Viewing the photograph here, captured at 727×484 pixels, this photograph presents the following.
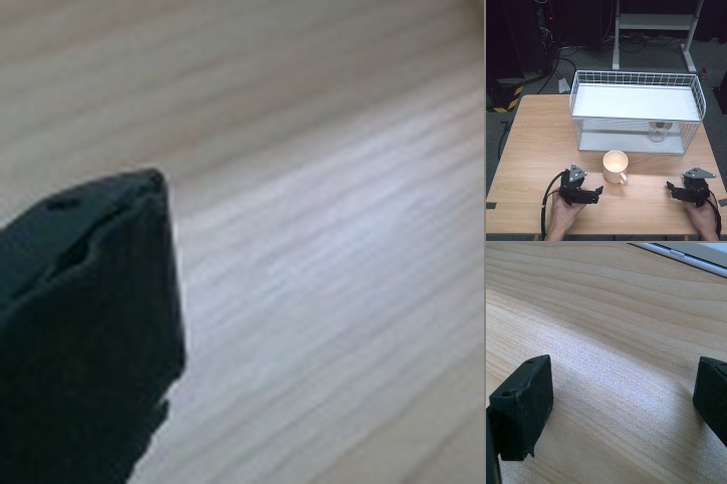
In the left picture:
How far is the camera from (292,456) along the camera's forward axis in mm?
141

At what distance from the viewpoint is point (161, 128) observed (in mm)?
167

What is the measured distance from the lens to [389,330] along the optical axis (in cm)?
14.7

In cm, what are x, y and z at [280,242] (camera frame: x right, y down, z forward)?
(0.7, 0.0, 15.6)

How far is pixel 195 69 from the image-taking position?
0.172 meters

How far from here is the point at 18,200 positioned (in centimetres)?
16.5

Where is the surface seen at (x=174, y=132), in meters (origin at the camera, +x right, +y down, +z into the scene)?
(-0.011, -0.019, 0.167)

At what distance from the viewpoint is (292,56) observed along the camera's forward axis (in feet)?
0.562

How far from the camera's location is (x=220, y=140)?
0.165 m

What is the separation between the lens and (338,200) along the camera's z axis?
158 mm

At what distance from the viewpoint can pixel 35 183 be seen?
166 millimetres

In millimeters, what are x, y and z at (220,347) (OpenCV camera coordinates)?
(-2, 16, 150)
